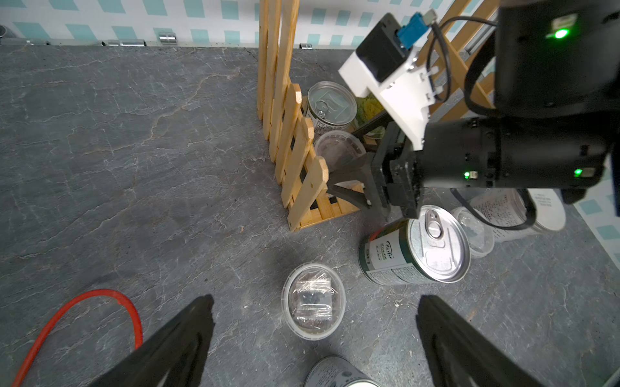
Q: Could you estimate how far the spot at pixel (141, 132) is from the camera in centimeters?
A: 31.1
Q: Give me the depth of the spot at pixel (182, 60). Report lengths in centimeters.
A: 37.6
Q: What is the direct line distance between the spot at pixel (534, 55) and the spot at pixel (365, 252) in centimeters?
A: 24.4
Q: From the camera, how far is the spot at pixel (534, 55) in centimeters?
A: 11.1
Q: Of the spot at pixel (243, 288) and the spot at pixel (317, 212), which lies nearer to the camera?
A: spot at pixel (243, 288)
Q: Give the depth of the spot at pixel (284, 197) relative to the camera. Report lengths in centimeters.
A: 30.6
Q: Compute the depth of the spot at pixel (365, 252) in camera coordinates. Report lengths in centimeters.
A: 30.1
Q: Between the spot at pixel (284, 197) and the spot at pixel (243, 288), what's the distance in centimeters?
A: 11.9
